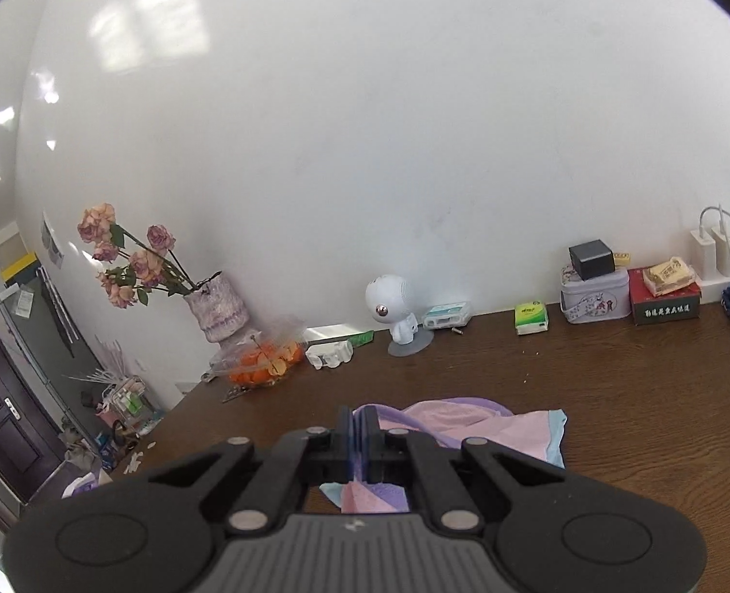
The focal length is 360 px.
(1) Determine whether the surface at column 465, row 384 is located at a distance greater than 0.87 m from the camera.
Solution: no
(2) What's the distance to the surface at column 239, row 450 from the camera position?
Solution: ~7.9 cm
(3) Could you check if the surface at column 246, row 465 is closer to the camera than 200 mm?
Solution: yes
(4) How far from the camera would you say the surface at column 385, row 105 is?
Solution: ~51.3 cm
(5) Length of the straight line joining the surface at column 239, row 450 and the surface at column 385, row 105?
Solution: ~55.6 cm
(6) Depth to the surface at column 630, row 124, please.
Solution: ~35.1 cm
